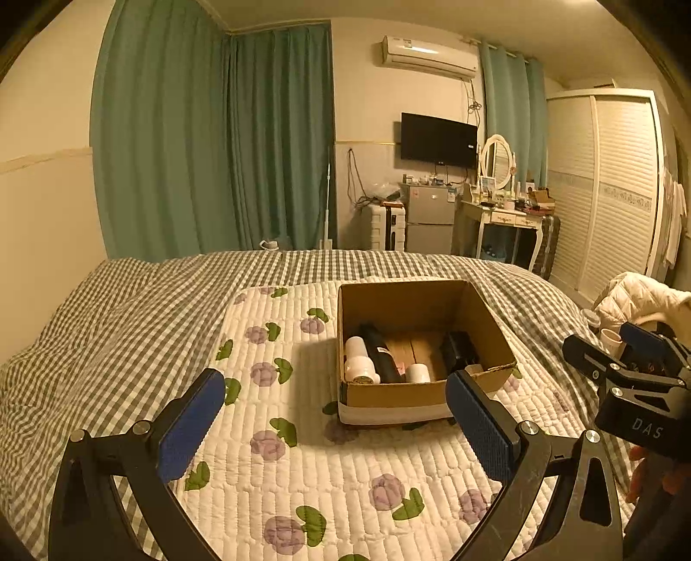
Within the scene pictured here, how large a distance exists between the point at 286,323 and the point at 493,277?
1.761 ft

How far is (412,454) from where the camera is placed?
0.28 m

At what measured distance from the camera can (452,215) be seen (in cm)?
193.4

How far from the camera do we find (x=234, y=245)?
2.23 meters

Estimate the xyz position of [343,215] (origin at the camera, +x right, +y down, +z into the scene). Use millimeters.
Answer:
(77, -703, 2281)

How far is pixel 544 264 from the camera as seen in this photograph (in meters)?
1.98

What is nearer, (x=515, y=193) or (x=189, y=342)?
(x=189, y=342)

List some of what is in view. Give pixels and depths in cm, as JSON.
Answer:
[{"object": "checked bedspread", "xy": [108, 324], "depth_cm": 38.7}, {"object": "white bottle", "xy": [359, 360], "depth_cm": 35.3}, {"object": "small white jar", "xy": [418, 373], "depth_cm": 35.4}, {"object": "black charger", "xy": [460, 352], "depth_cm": 36.4}, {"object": "open cardboard box", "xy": [486, 319], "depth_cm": 34.4}, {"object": "black cylinder", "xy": [380, 354], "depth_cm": 37.8}]

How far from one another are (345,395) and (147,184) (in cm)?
136.9

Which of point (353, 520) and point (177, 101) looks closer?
point (353, 520)

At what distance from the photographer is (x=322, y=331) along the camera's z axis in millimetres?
472

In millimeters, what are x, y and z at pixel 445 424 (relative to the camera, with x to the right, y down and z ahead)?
(154, 181, 317)

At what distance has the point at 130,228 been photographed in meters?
0.93

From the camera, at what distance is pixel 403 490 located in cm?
23.4

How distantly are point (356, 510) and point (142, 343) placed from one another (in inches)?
14.70

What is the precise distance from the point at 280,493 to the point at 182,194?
158.6cm

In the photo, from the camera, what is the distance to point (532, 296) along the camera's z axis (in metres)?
0.47

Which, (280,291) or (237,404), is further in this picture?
(280,291)
